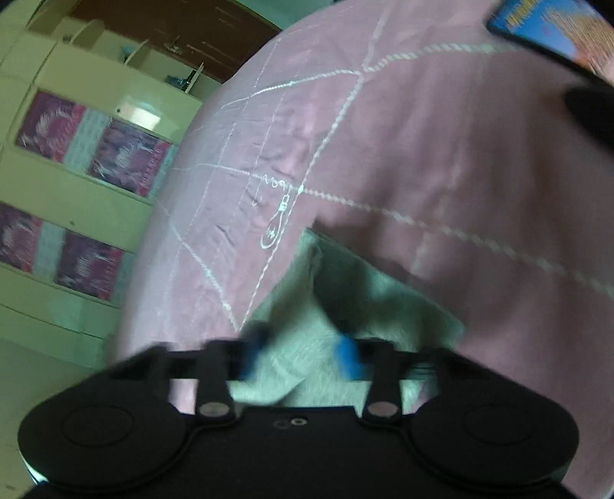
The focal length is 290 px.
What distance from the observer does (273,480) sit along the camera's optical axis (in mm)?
38

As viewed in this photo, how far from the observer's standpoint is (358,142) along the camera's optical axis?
8.14 inches

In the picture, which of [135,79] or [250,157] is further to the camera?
[135,79]

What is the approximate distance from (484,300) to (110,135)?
6.657 ft

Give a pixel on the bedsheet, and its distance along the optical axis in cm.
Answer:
(422,153), 15.6 cm

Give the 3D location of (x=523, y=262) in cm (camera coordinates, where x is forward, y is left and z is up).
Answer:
(9.7, -9.5, 0.0)

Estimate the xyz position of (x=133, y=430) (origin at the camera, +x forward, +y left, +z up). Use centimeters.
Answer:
(4.4, 3.5, -3.5)

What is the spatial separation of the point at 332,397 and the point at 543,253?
12.8 centimetres

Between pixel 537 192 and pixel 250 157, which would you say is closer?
pixel 537 192

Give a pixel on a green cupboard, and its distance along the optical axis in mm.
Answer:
[77, 153], 1318 mm

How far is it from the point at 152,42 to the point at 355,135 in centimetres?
254.8

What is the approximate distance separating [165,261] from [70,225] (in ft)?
4.885

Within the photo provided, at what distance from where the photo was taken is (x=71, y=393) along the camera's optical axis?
0.160 feet

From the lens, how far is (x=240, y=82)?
0.637 metres

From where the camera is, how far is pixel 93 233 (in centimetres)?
153.6

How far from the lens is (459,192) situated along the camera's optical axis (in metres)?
0.131

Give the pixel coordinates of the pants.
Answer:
[368,299]

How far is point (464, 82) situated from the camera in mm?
137

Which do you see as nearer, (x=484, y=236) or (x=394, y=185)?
(x=484, y=236)

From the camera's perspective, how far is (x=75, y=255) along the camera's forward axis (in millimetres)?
1493
